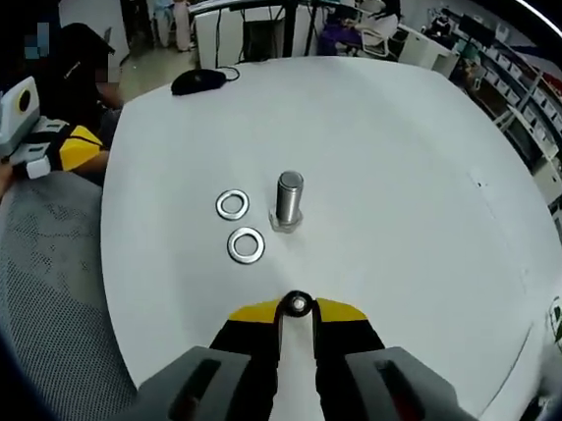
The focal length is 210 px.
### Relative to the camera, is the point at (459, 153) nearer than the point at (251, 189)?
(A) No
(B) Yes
A

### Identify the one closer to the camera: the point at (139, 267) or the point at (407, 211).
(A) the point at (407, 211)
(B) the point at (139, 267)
B

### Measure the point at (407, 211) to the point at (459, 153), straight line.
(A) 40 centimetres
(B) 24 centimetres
B

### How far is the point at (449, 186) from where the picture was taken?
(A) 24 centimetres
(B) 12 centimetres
A

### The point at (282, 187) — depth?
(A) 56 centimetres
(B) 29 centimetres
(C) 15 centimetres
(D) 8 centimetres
C

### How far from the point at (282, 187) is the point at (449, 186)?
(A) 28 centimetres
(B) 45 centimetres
A

